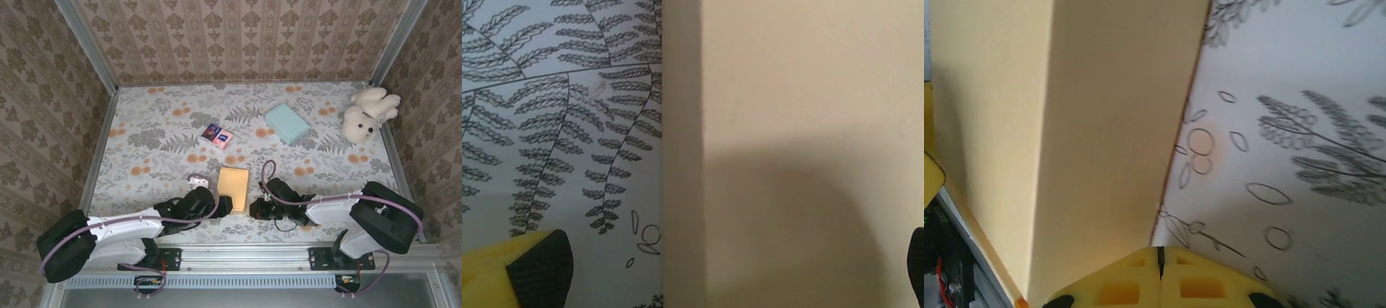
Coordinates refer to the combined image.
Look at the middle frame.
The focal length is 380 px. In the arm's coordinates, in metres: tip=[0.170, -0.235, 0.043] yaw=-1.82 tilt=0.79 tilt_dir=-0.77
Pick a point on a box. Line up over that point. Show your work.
Box: pixel (826, 99)
Where the gripper would land: (739, 246)
Gap right in the image: about 0.022 m
Gap up in the image: about 0.038 m
Image right, in the arm's axes = (cos(yaw), sin(yaw)) = (cos(-1.82), sin(-1.82)) = (-0.247, -0.969)
Image up, in the arm's axes = (-sin(yaw), cos(yaw)) = (0.969, -0.247)
Move = gap right * image right + gap up * image up = 0.022 * (-0.247, -0.969) + 0.038 * (0.969, -0.247) = (0.031, -0.031) m
Goal = tip + move = (0.170, -0.235) + (0.031, -0.031) = (0.201, -0.266) m
Length of the move = sqrt(0.031^2 + (-0.031)^2) = 0.044 m
Lined up before the move (within 0.02 m)? 0.044 >= 0.02, so no
